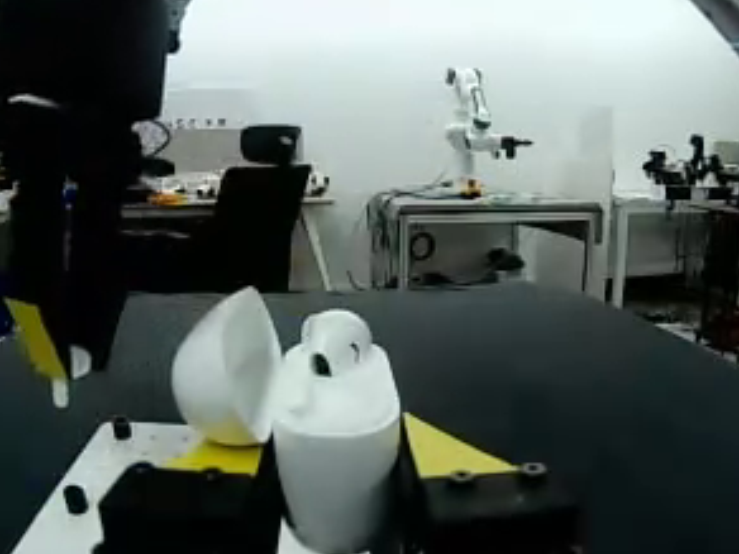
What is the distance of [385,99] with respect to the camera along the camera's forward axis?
299.7cm

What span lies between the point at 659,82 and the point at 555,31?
2.842 feet

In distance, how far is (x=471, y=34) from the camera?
2.986 m

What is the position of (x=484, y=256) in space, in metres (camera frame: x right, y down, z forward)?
(0.714, -0.118, 3.264)

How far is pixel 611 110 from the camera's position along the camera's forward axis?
101.90 inches

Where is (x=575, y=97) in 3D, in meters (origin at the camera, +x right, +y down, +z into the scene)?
(1.337, -1.121, 3.106)

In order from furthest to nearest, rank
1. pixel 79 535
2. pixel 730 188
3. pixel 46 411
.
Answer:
pixel 730 188 > pixel 46 411 > pixel 79 535

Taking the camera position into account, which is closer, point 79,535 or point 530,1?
point 79,535

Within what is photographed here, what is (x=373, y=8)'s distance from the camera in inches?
114.53

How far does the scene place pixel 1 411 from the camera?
31.8cm

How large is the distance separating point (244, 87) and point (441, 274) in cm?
161.6

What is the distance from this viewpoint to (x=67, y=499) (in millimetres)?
213

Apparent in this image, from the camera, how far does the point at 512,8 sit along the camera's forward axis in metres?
2.987

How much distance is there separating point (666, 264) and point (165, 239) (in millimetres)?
3203

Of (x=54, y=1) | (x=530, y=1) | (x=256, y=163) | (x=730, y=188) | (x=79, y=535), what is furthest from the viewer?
(x=530, y=1)

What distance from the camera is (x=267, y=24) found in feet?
9.394

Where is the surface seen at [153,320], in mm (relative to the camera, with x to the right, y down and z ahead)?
(-244, 53, 571)

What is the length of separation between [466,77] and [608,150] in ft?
2.846

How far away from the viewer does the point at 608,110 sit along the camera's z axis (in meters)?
2.592

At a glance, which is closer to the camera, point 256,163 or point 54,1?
point 54,1

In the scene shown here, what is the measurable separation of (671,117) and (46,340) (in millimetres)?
3920

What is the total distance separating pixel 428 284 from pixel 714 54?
2.854m

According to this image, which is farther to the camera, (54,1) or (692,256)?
(692,256)
